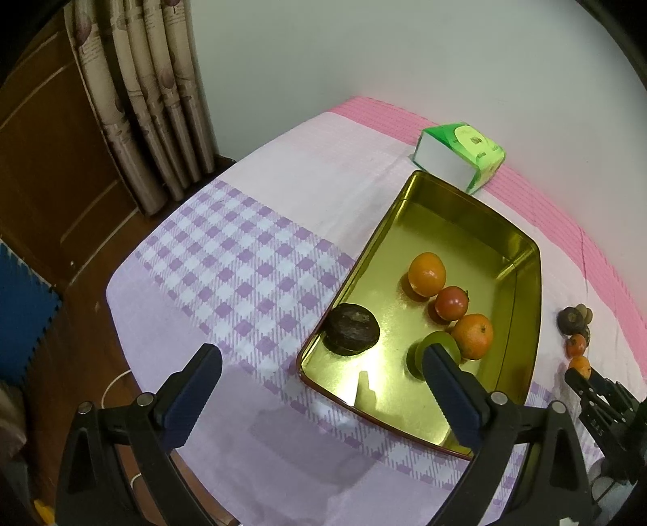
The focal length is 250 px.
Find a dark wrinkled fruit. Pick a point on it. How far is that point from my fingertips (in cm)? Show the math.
Where the fingertips would meet: pixel (321, 340), depth ≈ 13.1 cm
Dark wrinkled fruit: pixel (353, 328), depth ≈ 17.3 cm
Forward = object depth - fingertip depth = 17.3 - 13.1 = 4.2 cm
Right of the fingertips ≈ 2.2 cm
Down from the fingertips ≈ 0.3 cm
Distance = √(forward² + right² + down²) = √(4.2² + 2.2² + 0.3²) = 4.8 cm
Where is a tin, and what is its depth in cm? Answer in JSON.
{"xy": [522, 308], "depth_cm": 20.1}
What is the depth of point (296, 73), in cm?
48.9
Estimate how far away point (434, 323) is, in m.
0.209
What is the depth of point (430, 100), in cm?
37.9
